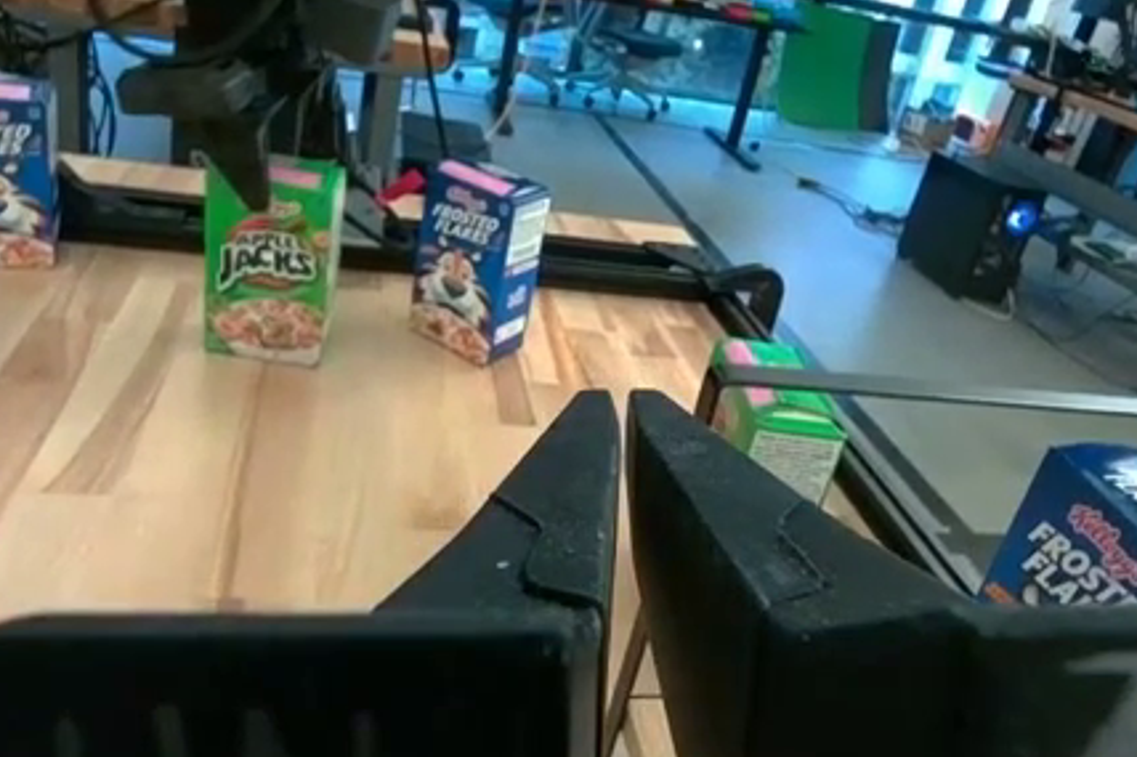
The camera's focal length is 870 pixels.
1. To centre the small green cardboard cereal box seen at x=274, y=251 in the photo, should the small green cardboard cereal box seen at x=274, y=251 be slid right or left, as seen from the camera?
Right
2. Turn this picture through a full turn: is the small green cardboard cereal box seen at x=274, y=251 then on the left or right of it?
Left
